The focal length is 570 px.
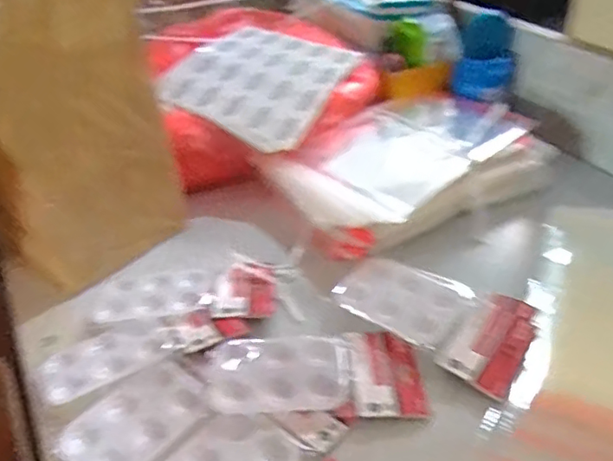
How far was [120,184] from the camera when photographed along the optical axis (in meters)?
0.660

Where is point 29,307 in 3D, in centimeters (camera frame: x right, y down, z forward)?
(-33.9, 9.4, 70.2)

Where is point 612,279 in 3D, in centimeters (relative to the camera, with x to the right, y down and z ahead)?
(37.3, 6.0, 70.0)

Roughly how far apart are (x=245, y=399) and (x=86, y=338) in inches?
7.62

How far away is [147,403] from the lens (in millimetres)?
522

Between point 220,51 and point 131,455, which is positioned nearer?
point 131,455

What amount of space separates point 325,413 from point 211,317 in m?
0.166

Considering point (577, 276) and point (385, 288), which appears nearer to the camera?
point (385, 288)

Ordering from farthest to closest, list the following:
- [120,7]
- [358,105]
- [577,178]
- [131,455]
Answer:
[358,105], [577,178], [120,7], [131,455]

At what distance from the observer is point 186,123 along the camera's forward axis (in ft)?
2.455

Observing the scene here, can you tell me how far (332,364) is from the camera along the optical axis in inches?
21.32

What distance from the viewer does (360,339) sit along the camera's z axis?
575 millimetres

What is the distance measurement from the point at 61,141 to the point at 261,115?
26.8cm

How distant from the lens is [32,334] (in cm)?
62.0

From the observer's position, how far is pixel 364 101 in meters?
0.841

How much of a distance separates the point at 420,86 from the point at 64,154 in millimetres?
530

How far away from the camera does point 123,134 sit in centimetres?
62.7

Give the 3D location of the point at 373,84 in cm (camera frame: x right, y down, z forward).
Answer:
(9.9, -21.5, 84.5)

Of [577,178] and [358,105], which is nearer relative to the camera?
[577,178]

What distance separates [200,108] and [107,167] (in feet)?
0.541

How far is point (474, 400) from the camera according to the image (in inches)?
20.23

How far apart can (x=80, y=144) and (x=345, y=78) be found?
38.3 cm

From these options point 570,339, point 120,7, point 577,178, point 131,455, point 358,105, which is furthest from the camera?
point 358,105
